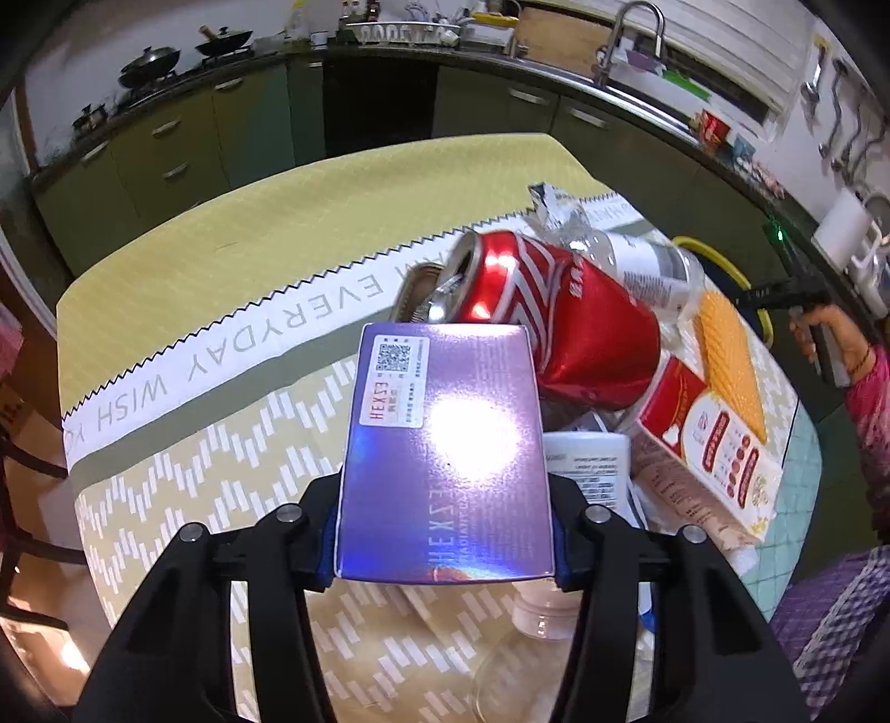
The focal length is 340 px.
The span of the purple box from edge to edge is 2.0 inches.
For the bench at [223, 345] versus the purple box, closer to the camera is the purple box.
